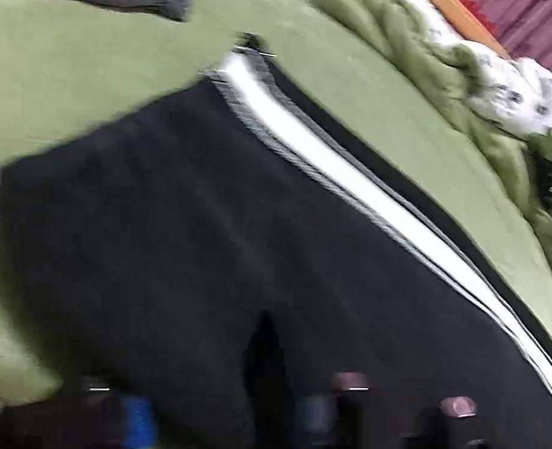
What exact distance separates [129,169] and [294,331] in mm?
84

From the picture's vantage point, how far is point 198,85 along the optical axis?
0.182 metres

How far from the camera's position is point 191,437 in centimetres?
9.2

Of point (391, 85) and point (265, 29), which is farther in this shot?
point (391, 85)

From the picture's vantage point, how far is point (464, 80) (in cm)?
72.7

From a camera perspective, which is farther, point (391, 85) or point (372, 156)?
point (391, 85)

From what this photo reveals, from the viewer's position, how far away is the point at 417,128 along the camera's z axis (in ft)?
1.640

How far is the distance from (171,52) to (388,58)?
652mm

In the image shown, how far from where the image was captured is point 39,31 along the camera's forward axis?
0.475 feet

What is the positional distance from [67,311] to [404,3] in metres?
0.888

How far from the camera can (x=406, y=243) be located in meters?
0.225

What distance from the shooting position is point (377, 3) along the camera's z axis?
696 mm

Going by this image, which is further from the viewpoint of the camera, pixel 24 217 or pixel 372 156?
pixel 372 156

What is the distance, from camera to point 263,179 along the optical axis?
0.176m

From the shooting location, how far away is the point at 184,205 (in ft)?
0.445

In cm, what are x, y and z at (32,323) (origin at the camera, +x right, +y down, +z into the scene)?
(-6.4, 2.7, 8.1)

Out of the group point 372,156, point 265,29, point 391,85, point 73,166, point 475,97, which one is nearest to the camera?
point 73,166

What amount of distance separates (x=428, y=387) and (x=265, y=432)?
0.108m

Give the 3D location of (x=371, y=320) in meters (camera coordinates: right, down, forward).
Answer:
(0.046, 0.045, 0.168)

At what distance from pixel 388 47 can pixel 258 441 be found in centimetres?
80.7

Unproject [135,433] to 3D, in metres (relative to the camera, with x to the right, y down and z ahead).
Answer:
(-0.028, 0.044, 0.065)

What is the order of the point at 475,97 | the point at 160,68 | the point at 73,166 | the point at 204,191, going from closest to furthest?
the point at 73,166 → the point at 204,191 → the point at 160,68 → the point at 475,97
